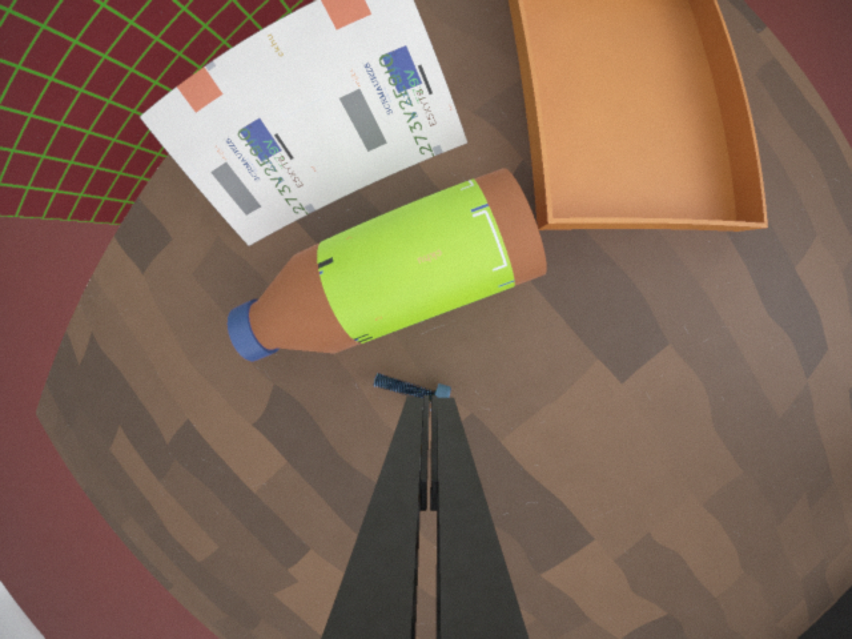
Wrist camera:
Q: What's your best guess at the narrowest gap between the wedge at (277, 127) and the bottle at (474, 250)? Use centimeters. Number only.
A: 3.1
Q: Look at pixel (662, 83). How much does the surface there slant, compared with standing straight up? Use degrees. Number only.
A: 90
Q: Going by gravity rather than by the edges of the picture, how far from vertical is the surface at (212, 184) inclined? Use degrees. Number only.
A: 43
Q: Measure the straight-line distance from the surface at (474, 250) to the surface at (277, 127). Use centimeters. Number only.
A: 11.3
